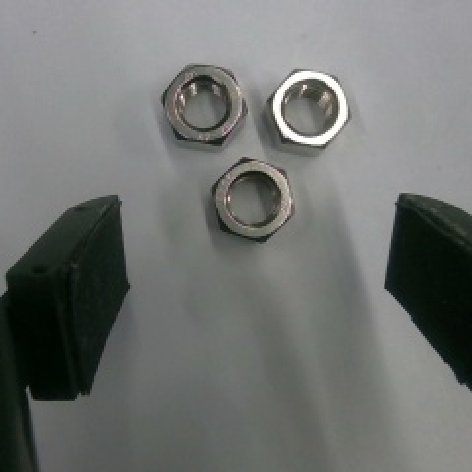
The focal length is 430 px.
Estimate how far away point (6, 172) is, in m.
0.125
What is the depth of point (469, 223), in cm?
8.4
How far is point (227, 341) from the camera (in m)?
0.123
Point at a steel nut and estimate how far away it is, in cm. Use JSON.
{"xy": [313, 85], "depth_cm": 11.6}
